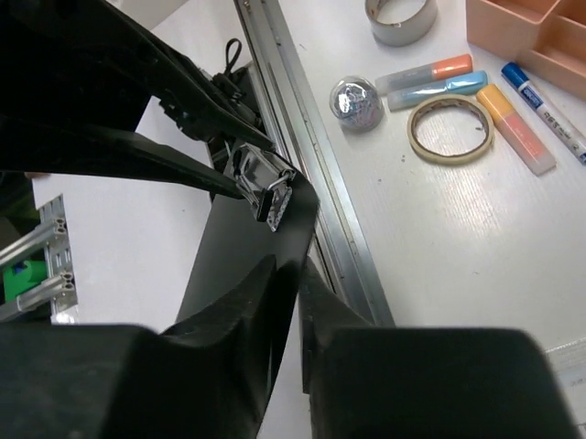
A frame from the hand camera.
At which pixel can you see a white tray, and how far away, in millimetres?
white tray not found

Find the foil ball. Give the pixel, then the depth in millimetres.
(x=356, y=101), 457 mm

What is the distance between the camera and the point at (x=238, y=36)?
approximately 597 mm

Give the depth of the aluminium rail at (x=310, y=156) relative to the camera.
approximately 522 mm

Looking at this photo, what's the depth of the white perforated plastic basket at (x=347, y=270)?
not in the image

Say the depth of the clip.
approximately 165 mm

